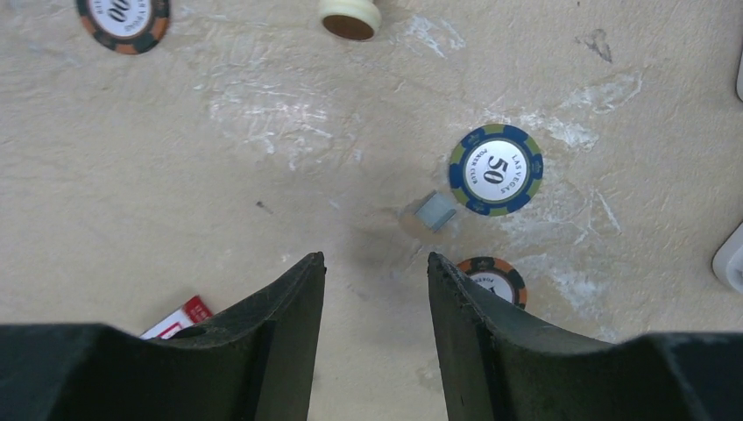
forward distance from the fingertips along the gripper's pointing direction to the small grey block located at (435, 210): 3.6cm
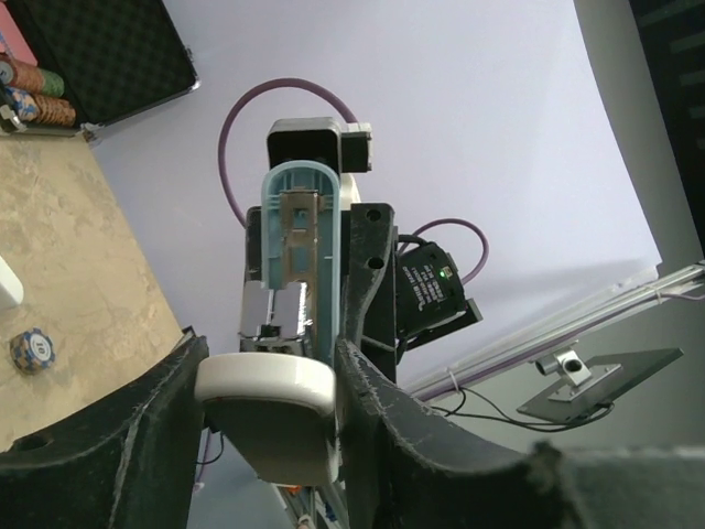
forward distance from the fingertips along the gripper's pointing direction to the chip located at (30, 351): 15.0cm
